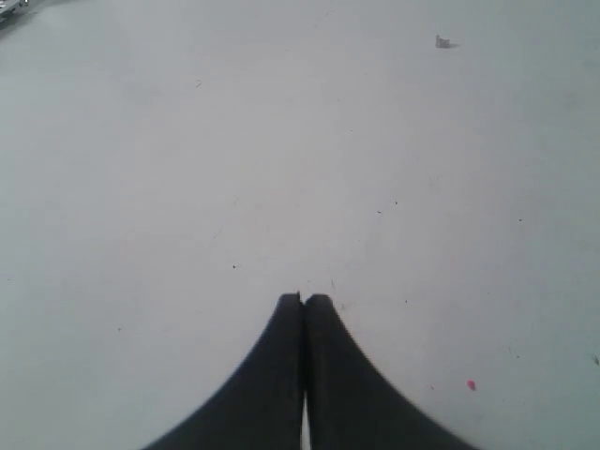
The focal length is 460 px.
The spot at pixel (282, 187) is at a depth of 0.363 meters.
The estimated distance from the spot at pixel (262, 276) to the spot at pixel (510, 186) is 0.196 meters.
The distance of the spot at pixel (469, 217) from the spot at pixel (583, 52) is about 0.291 meters.
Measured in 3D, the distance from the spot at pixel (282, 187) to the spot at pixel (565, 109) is 0.264 meters.
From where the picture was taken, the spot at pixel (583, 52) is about 0.485 meters away.
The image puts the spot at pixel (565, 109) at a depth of 0.413 meters.
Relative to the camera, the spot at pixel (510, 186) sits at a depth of 0.346 meters.
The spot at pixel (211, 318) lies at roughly 0.281 meters from the camera.
